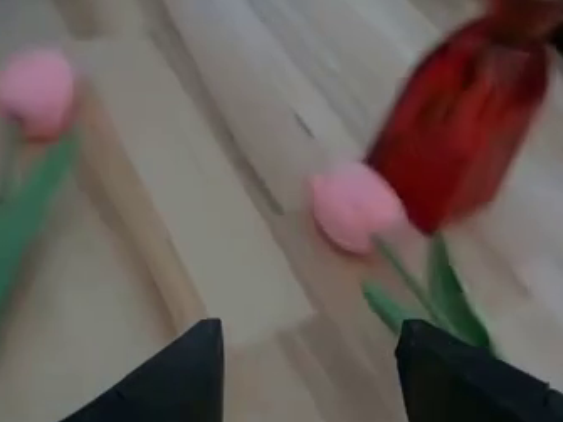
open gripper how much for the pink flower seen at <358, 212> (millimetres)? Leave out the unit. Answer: 34
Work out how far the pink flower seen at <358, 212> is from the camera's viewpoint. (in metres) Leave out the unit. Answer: 0.232
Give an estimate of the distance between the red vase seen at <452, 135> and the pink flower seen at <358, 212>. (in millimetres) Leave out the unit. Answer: 49
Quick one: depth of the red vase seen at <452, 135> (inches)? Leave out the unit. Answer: 8.8
